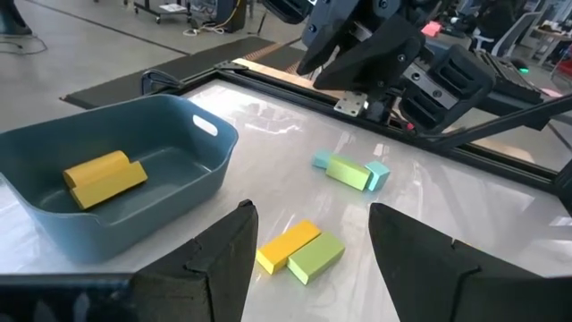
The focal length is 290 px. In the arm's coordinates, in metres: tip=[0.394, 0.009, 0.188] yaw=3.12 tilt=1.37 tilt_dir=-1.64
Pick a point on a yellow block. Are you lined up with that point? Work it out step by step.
Yellow block: pixel (102, 182)
Spot straight below the gripper: below the image
Offset right in the image ≈ -0.185 m
Offset up in the image ≈ 0.175 m
Image right, in the arm's axes = (cos(yaw), sin(yaw)) = (cos(3.12), sin(3.12)) = (-1.000, 0.022)
Image up, in the arm's axes = (-sin(yaw), cos(yaw)) = (-0.022, -1.000)
Move = offset right × image right + offset up × image up = -0.185 × (-1.000, 0.022) + 0.175 × (-0.022, -1.000) = (0.181, -0.179) m
Target = tip + move = (0.394, 0.009) + (0.181, -0.179) = (0.575, -0.170) m
Length of the move = √(0.181² + (-0.179)²) = 0.255 m
Lined up (within 0.02 m)? 0.255 ≥ 0.02, so no
